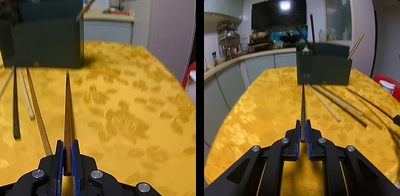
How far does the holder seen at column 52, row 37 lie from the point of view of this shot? The holder seen at column 52, row 37 sits 29.2 centimetres from the camera.
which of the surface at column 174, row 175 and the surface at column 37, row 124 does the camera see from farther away Of the surface at column 174, row 175 and the surface at column 37, row 124, the one farther from the camera is the surface at column 37, row 124.
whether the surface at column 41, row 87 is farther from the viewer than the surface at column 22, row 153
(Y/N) Y.
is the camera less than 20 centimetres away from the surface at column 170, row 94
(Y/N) N.
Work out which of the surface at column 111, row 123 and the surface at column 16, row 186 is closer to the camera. Of the surface at column 111, row 123 and the surface at column 16, row 186, the shallower in depth is the surface at column 16, row 186.
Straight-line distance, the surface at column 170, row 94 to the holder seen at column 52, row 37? Measured in 3D, the distance from the surface at column 170, row 94 to the holder seen at column 52, row 37 is 26.5 centimetres.
